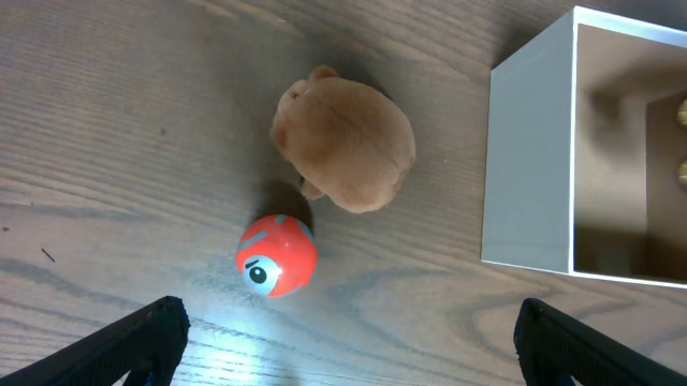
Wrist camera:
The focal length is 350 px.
Would a gripper entering from the right border of the photo reach the box located at (585, 196) sooner than one entering from the left border?
yes
Scanning the photo from top to bottom, which of the orange ball or the brown plush toy would you reach first?
the brown plush toy
